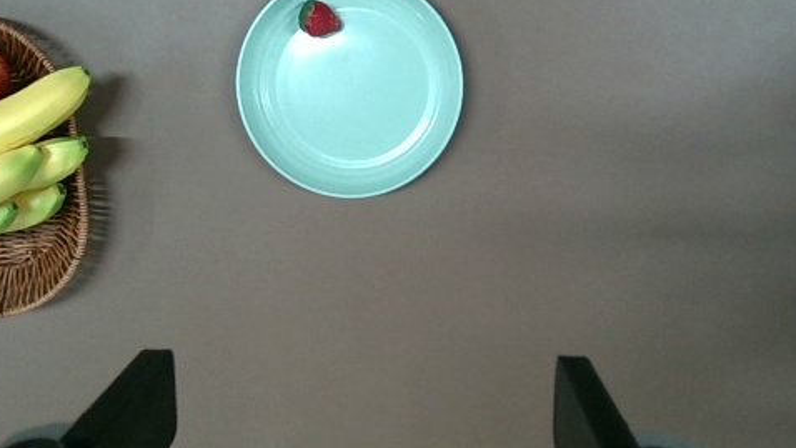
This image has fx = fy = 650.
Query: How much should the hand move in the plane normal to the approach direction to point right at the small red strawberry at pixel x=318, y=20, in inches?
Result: left by 2.6 in, up by 5.4 in
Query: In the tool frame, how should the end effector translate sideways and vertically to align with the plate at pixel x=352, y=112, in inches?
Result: left by 1.5 in, up by 2.3 in
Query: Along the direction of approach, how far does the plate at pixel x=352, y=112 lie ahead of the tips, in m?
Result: 0.425 m
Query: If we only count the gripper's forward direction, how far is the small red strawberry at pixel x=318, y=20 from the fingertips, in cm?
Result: 39.8 cm
